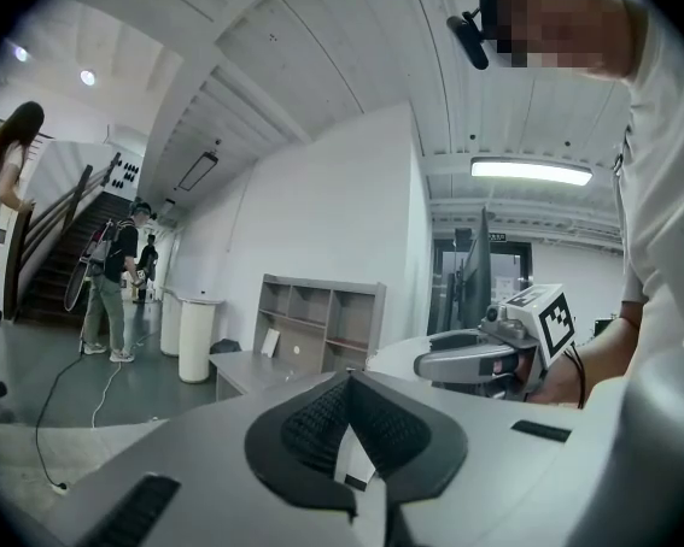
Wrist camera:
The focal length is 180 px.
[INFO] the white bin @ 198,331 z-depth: 1.28 m
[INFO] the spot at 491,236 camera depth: 2.30 m
